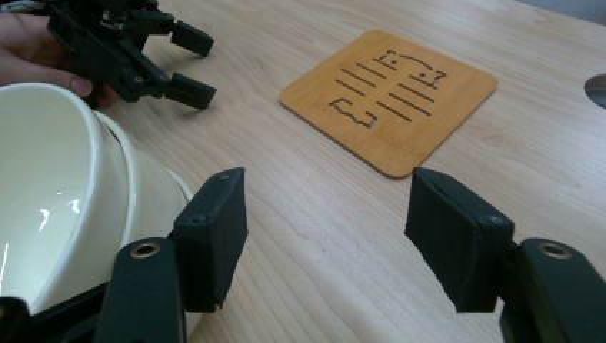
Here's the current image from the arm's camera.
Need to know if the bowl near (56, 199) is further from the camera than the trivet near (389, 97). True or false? false
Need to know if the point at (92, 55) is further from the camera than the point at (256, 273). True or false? true
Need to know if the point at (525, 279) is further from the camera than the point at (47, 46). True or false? false
